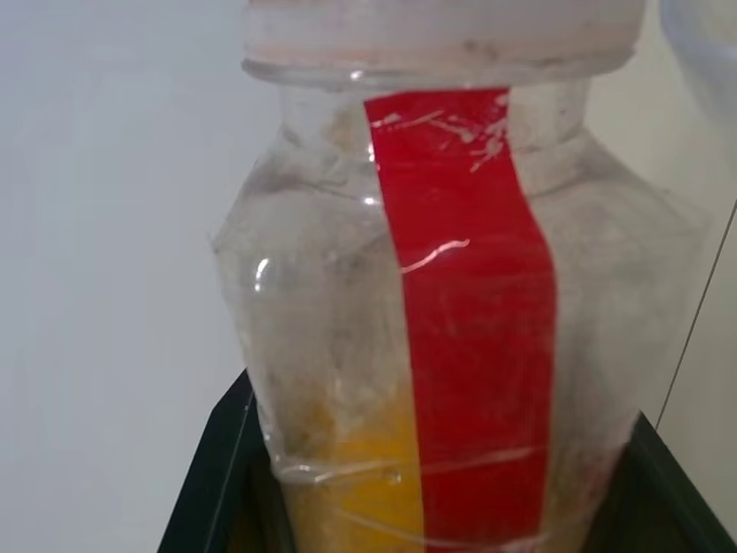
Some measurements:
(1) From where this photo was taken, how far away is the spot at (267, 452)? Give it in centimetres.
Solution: 6.5 centimetres
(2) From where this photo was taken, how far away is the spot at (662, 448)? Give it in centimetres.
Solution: 6.7 centimetres
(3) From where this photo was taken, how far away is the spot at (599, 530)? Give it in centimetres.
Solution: 7.1 centimetres
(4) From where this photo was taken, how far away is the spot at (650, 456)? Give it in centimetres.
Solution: 6.6 centimetres
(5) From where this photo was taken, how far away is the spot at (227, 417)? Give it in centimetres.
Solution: 6.9 centimetres
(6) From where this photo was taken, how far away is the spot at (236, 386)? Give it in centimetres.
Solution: 7.4 centimetres
